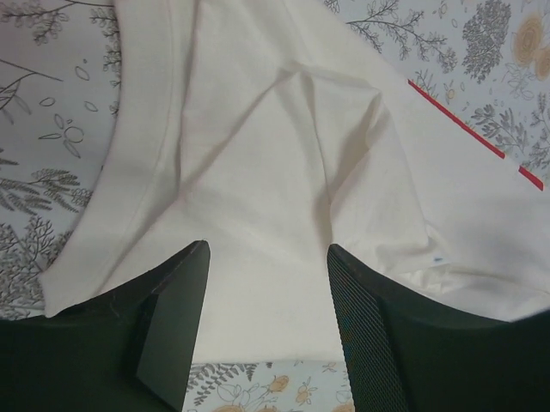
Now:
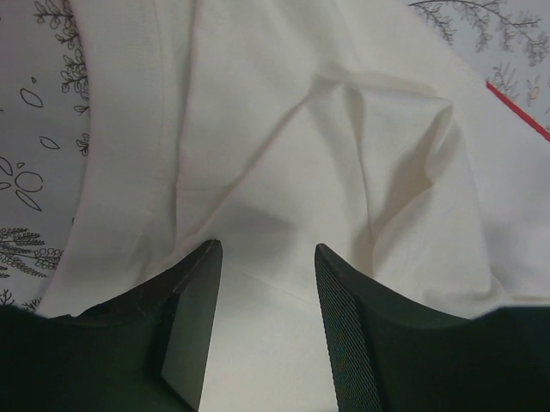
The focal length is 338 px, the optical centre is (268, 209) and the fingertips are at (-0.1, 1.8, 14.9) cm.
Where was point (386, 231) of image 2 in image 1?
[339, 191]
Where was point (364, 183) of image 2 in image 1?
[320, 150]
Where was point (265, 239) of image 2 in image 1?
[248, 195]
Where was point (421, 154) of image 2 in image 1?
[362, 129]
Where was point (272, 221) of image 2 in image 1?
[252, 179]
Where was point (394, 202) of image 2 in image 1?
[344, 167]
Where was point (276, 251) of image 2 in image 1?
[256, 205]
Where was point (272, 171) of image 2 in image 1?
[251, 138]
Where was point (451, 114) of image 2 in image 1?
[381, 99]
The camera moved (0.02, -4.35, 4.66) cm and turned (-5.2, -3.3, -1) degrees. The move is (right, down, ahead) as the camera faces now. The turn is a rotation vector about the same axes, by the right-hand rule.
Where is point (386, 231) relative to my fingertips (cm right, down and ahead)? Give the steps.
In image 1: (339, 191)
Lens distortion: small
With the camera's turn undone = (339, 191) rotated by (5.2, 3.3, 1) degrees = (361, 161)
Parallax in y = 161 - 231 = -70 px
Pixels from centre = 161 - 209 = -48 px
Depth = (focal length * move down - pixels from centre * move ahead) / parallax = (338 * (-4.35) - (-48) * 4.66) / (-70) = (-1470.3 - (-223.68)) / (-70) = -1246.62 / (-70) = 17.8 cm
Right of the camera = (x - centre x) * depth / focal length = (386 - 268) * 17.8 / 338 = 6.2 cm
Down from the camera = (y - centre y) * depth / focal length = (231 - 209) * 17.8 / 338 = 1.2 cm
From the fingertips = (right, down, depth) - fingertips = (6.2, 1.2, 17.8) - (-0.1, 1.8, 14.9) = (6.3, -0.6, 2.9) cm
If I closed now, would that point be between the fingertips? no
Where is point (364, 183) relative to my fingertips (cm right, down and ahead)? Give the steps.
In image 1: (320, 150)
Lens distortion: small
With the camera's turn undone = (320, 150) rotated by (5.2, 3.3, 1) degrees = (343, 118)
Parallax in y = 118 - 183 = -65 px
Pixels from centre = 118 - 209 = -91 px
Depth = (focal length * move down - pixels from centre * move ahead) / parallax = (338 * (-4.35) - (-91) * 4.66) / (-65) = (-1470.3 - (-424.06)) / (-65) = -1046.24 / (-65) = 16.1 cm
Right of the camera = (x - centre x) * depth / focal length = (364 - 268) * 16.1 / 338 = 4.6 cm
Down from the camera = (y - centre y) * depth / focal length = (183 - 209) * 16.1 / 338 = -1.2 cm
From the fingertips = (right, down, depth) - fingertips = (4.6, -1.2, 16.1) - (-0.1, 1.8, 14.9) = (4.7, -3.0, 1.2) cm
If I closed now, would that point be between the fingertips? no
